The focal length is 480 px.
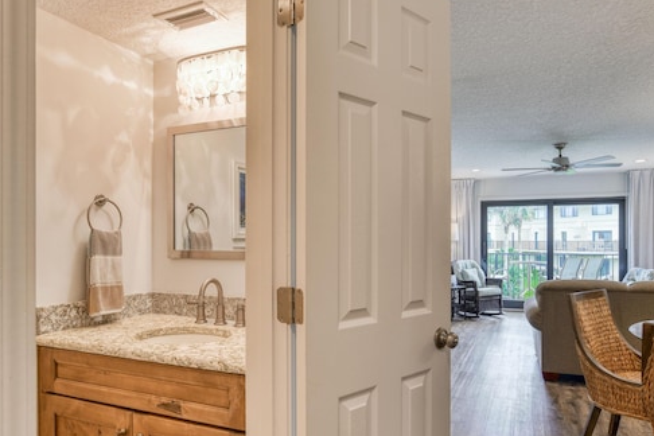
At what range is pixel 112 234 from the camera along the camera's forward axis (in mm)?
2243

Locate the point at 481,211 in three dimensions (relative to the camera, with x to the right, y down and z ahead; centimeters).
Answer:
(286, -11, 871)

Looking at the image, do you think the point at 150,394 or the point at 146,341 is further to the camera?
the point at 146,341

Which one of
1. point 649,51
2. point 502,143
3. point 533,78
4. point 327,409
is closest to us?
point 327,409

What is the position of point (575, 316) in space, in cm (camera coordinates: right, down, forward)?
(144, 58, 269)

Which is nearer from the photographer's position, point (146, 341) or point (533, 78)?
point (146, 341)

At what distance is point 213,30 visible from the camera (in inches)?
86.0

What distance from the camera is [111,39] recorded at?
7.49 feet

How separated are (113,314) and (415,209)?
1.56 m

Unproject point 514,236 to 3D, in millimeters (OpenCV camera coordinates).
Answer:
(3413, 336, 8502)

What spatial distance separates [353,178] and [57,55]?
1.58 metres

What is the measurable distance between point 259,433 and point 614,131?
5.02 m

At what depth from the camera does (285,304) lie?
3.91 ft

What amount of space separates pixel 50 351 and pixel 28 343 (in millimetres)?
1653

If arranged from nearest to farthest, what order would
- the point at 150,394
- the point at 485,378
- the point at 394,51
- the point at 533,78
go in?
the point at 394,51 → the point at 150,394 → the point at 533,78 → the point at 485,378

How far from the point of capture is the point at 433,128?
1.56m

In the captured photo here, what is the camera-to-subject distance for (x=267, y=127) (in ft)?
4.08

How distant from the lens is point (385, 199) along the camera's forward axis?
1368mm

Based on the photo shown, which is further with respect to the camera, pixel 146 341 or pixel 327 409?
pixel 146 341

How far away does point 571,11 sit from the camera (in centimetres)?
237

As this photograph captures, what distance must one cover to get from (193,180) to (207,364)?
1.12 metres

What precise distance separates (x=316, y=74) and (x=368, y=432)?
0.96 m

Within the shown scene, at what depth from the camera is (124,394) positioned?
1.73 metres
